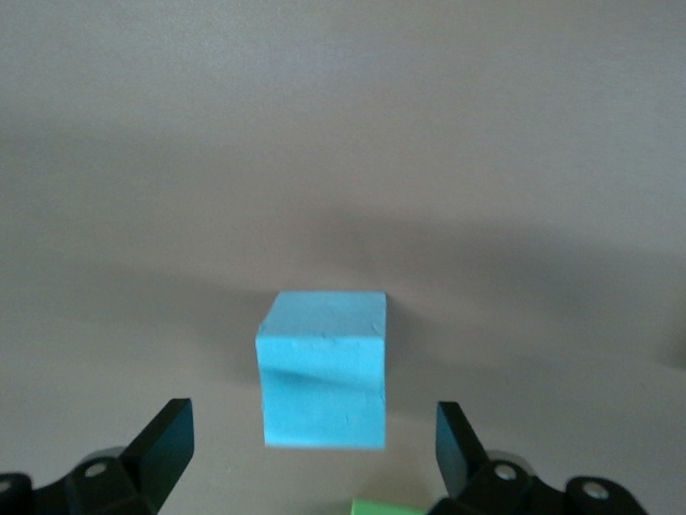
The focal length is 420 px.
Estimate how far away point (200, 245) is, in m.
0.236
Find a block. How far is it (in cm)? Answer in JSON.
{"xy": [319, 342], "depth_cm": 18.1}
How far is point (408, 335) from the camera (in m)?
0.244
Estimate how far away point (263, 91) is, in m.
0.209
